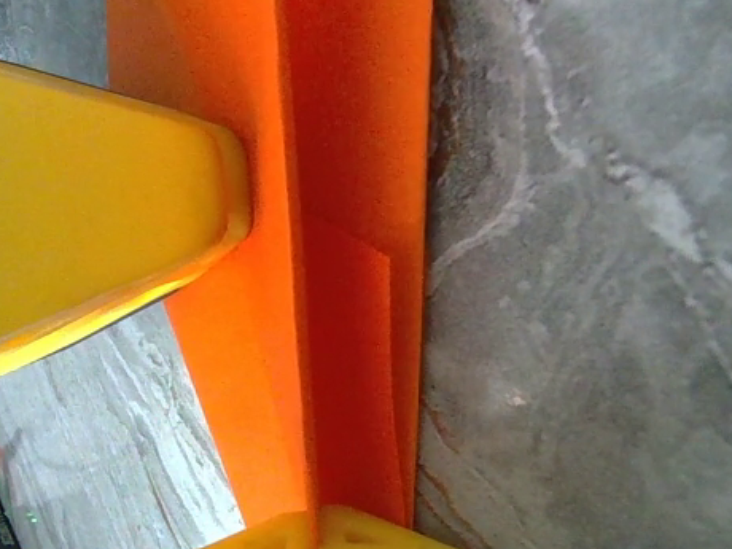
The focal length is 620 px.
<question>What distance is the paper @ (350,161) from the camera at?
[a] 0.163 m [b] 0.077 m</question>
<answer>b</answer>
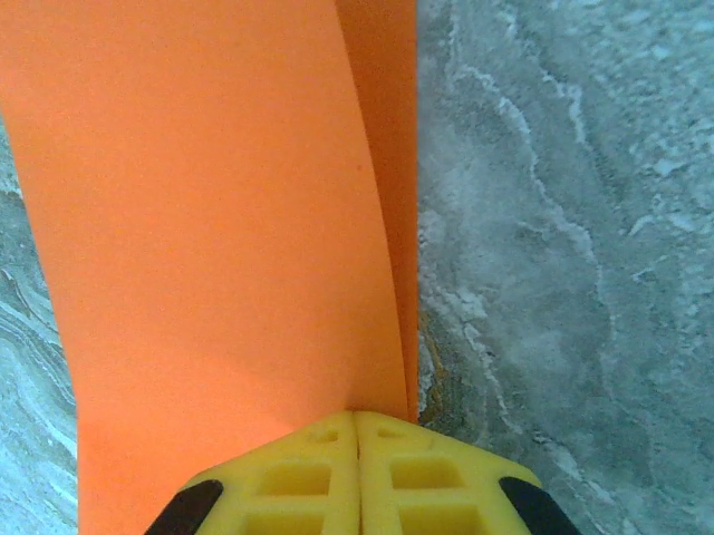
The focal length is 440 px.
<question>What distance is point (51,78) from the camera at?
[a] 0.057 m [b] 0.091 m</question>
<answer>b</answer>
